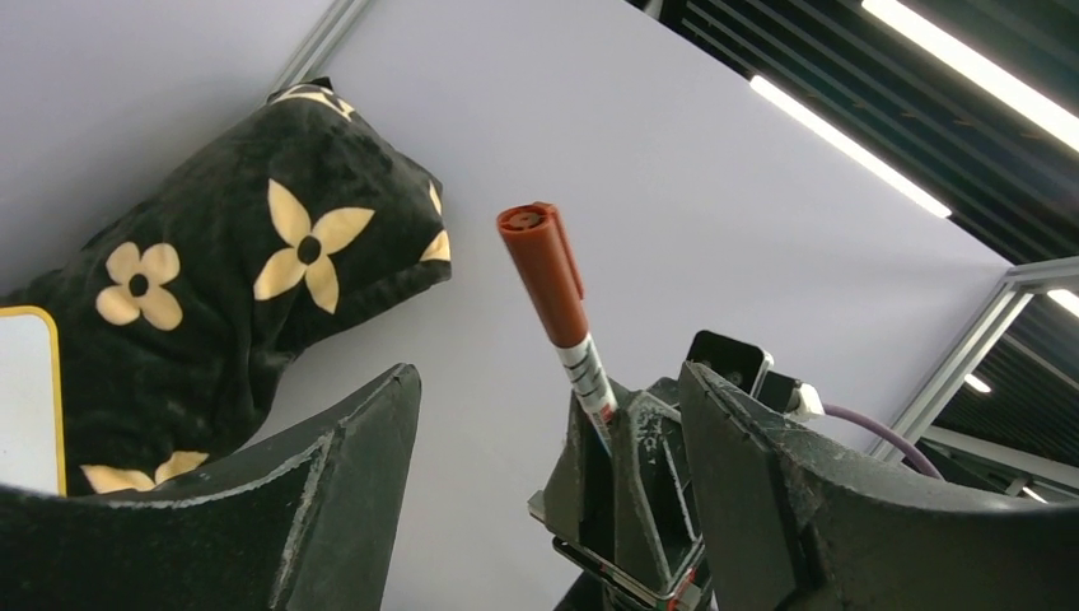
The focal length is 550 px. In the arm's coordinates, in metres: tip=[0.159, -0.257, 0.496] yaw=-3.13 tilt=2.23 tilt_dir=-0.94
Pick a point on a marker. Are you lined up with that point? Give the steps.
Marker: at (529, 223)
Going straight down, the gripper lands at: (548, 377)
Gap right in the image ≈ -0.025 m
Gap up in the image ≈ -0.032 m, after correcting for the viewing angle (in raw pixels, the point is above the landing spot)
Image right, in the arm's axes = (cos(yaw), sin(yaw)) = (cos(-3.13), sin(-3.13)) = (-1.000, -0.012)
Image up, in the arm's axes = (-sin(yaw), cos(yaw)) = (0.012, -1.000)
Move = gap right * image right + gap up * image up = -0.025 * (-1.000, -0.012) + (-0.032) * (0.012, -1.000) = (0.025, 0.032) m
Target = tip + move = (0.159, -0.257) + (0.025, 0.032) = (0.184, -0.225) m
Distance to move = sqrt(0.025^2 + 0.032^2) = 0.041 m
Lined up (within 0.02 m)? 0.041 >= 0.02, so no
